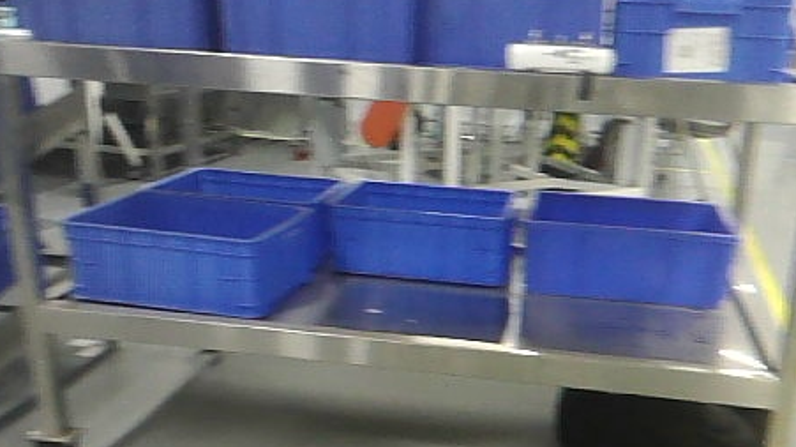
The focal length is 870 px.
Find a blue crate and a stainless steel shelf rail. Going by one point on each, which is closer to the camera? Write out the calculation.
Blue crate: pixel (595, 248), depth: about 167.9 cm
Stainless steel shelf rail: pixel (777, 398), depth: about 149.3 cm
Compare the depths: 149.3 < 167.9
Closer to the camera: stainless steel shelf rail
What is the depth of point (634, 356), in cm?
149.0
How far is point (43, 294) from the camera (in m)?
1.681
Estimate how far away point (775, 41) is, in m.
1.362
